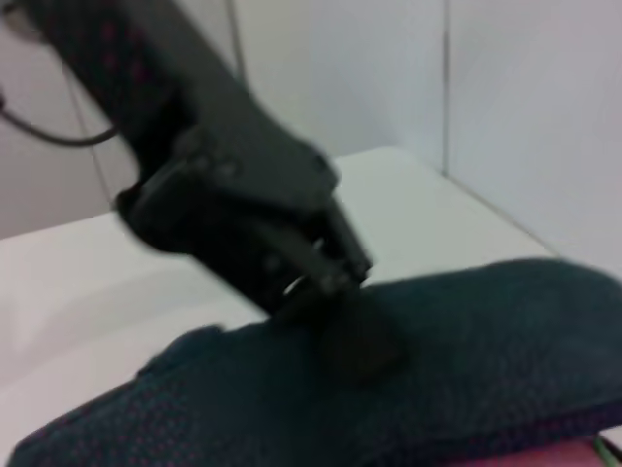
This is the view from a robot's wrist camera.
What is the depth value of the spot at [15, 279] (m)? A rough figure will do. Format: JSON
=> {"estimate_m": 0.56}
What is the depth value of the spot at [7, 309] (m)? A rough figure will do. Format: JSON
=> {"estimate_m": 0.52}
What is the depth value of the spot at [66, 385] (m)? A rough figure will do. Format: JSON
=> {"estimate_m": 0.44}
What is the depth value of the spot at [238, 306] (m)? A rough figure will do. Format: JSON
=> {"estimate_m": 0.51}
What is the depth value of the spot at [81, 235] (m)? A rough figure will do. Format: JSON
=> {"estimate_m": 0.62}
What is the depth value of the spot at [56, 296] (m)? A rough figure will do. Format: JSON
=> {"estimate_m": 0.54}
